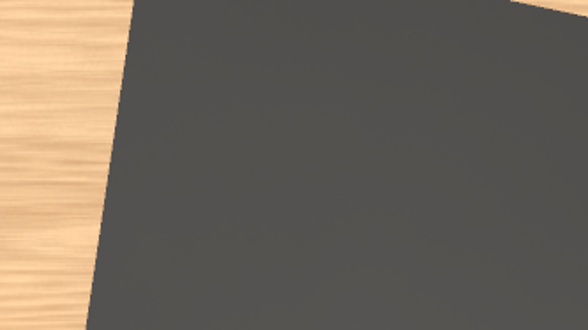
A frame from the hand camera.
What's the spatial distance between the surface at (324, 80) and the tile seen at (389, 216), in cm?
2.7

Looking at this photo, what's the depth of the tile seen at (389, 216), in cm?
13.6

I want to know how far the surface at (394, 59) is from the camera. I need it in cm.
12.9

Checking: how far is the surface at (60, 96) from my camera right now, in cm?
13.8

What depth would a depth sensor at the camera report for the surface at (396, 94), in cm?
13.1

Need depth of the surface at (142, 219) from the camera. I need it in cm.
13.9

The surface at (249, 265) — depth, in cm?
14.0

